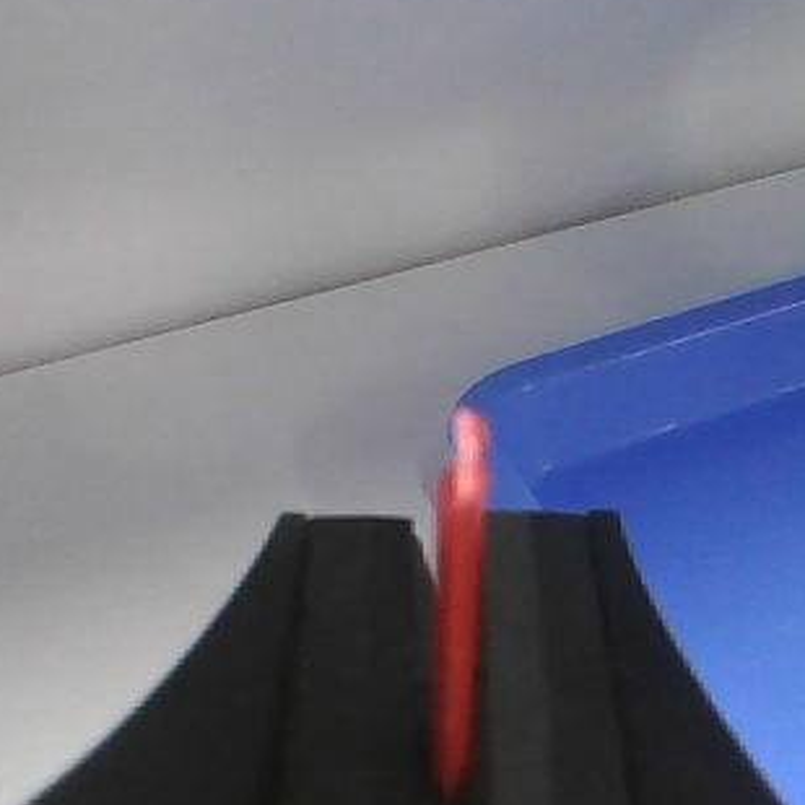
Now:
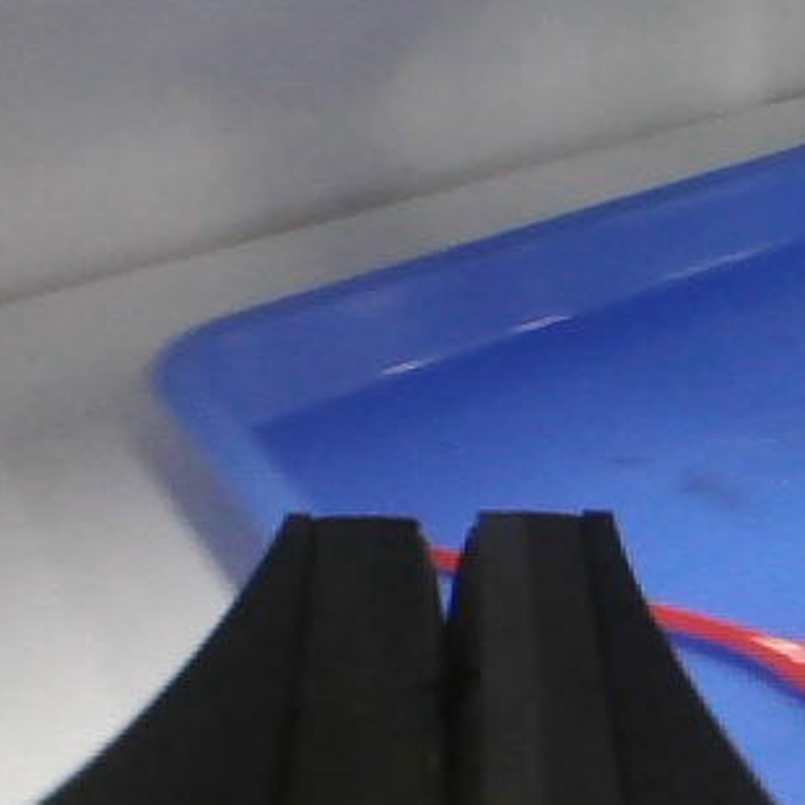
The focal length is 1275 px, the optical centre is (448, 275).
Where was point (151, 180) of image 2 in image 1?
[431, 182]
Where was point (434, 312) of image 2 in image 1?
[721, 365]
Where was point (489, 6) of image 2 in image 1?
[780, 1]
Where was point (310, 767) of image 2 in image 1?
on the gripper
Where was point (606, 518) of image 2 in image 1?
on the gripper
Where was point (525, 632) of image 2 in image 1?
on the gripper
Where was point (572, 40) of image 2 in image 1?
out of view
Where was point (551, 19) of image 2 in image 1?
out of view
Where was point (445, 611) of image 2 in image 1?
on the gripper
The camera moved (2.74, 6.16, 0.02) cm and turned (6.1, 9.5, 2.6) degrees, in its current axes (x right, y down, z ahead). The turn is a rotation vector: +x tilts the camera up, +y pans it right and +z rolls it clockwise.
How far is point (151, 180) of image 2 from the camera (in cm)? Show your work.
In image 1: (431, 182)
Lens distortion: small
With the camera's turn undone = (431, 182) rotated by (-6.1, -9.5, -2.6) degrees = (216, 324)
Disparity in y = 324 - 180 = 144 px
Pixels from centre = 324 - 275 = 49 px
Depth = (focal length * move down - pixels from centre * move ahead) / disparity = (1275 * 6.16 - 49 * 0.02) / 144 = (7854 - 0.98) / 144 = 7853.02 / 144 = 54.5 cm
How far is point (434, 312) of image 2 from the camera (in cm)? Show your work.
In image 1: (721, 365)
Lens distortion: small
With the camera's turn undone = (721, 365) rotated by (-6.1, -9.5, -2.6) degrees = (514, 492)
Disparity in y = 492 - 312 = 180 px
Pixels from centre = 492 - 275 = 217 px
Depth = (focal length * move down - pixels from centre * move ahead) / disparity = (1275 * 6.16 - 217 * 0.02) / 180 = (7854 - 4.34) / 180 = 7849.66 / 180 = 43.6 cm
